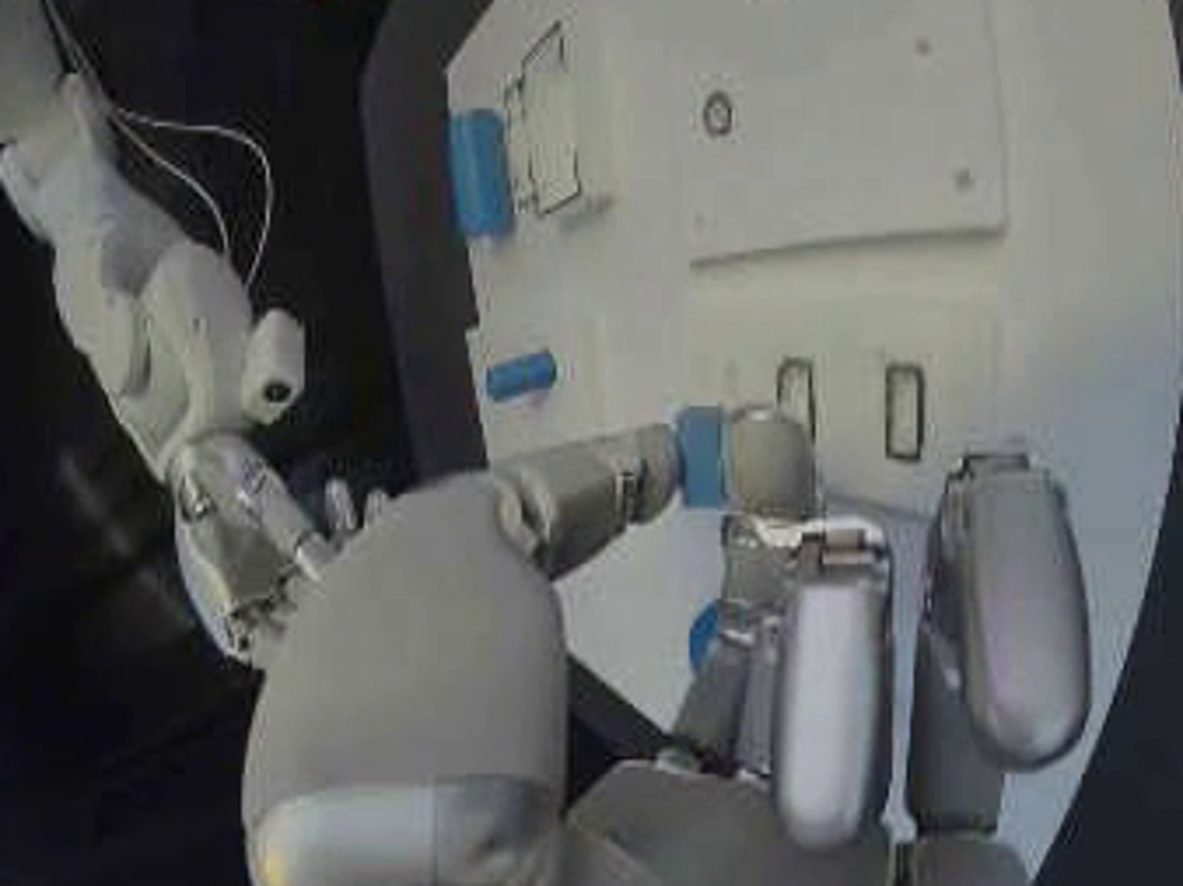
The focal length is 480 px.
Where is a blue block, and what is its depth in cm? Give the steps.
Position in the image: (477, 141)
Edges: (472, 114), (486, 236)
Apparent size = √((486 − 472)² + (236 − 114)²) = 123 px
Actual size ≈ 6.1 cm
Depth = focal length × actual size / apparent size = 480 × 6.1 / 123 = 23.8 cm
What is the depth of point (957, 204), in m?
0.102
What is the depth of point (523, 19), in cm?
21.1
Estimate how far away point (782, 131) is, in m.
0.132
